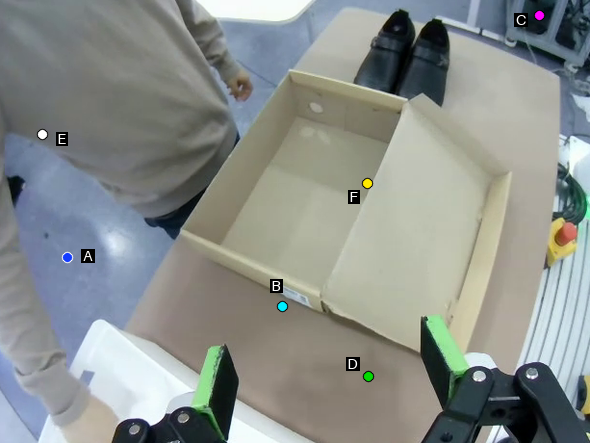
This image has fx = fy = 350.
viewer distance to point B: 511 millimeters.
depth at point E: 397 millimeters.
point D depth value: 452 millimeters.
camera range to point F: 575 millimeters.
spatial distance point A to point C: 3408 millimeters.
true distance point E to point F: 517 millimeters.
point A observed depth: 1662 millimeters.
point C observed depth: 1707 millimeters.
